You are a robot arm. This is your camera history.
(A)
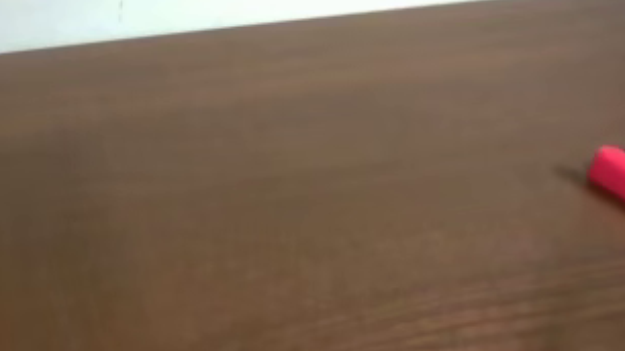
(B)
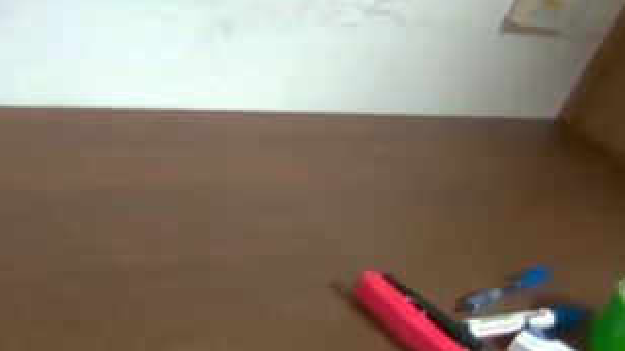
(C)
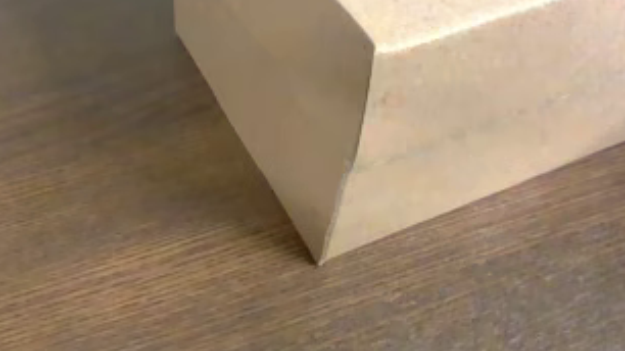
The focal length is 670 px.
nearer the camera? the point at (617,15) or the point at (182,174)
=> The point at (617,15)
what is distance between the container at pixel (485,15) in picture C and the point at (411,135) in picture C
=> 3.8 cm
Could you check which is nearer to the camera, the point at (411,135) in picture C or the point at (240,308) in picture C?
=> The point at (411,135) in picture C
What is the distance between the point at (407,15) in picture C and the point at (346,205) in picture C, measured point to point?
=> 6.5 cm
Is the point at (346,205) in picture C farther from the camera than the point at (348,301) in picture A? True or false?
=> False
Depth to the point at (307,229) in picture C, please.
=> 23.2 cm
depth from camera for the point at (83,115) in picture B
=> 63.9 cm
